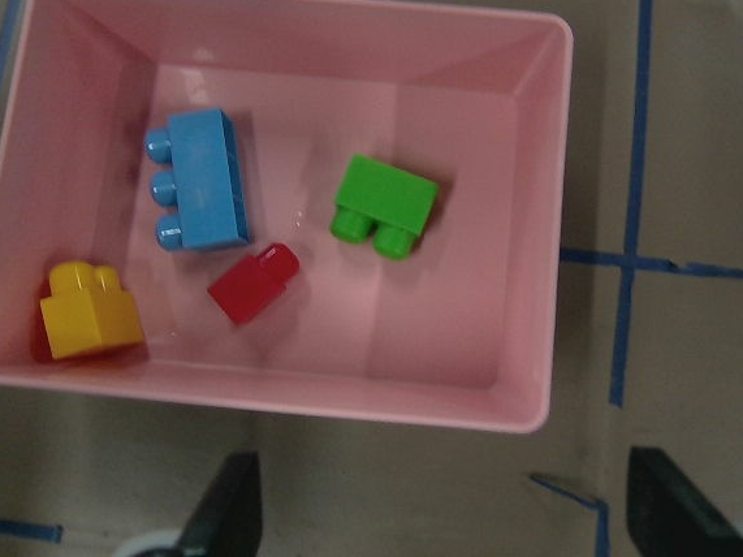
[request] How wide should I open the fingers to get around the red block at (253, 283)? Report lengths in centimeters.
[reply] That'd be about 3.4cm.
[request] To pick up the yellow block at (90, 316), how wide is it across? Report lengths in centimeters.
[reply] It's about 5.5cm across.
[request] In the real world, how long is the blue block at (203, 185)? Report lengths in centimeters.
[reply] Around 9.6cm long.
[request] What width must the gripper clear to close on the blue block at (203, 185)? Report lengths in centimeters.
[reply] Maybe 6.0cm.
[request] Please tell me how long the red block at (253, 283) is. Report lengths in centimeters.
[reply] Best guess, 5.9cm.
[request] Next, the distance between the red block at (253, 283) and the yellow block at (90, 316). Report lengths in centimeters.
[reply] About 10.0cm apart.
[request] How far from the camera would you say the blue block at (203, 185) is? Report lengths in centimeters.
[reply] It's roughly 41.0cm from the lens.
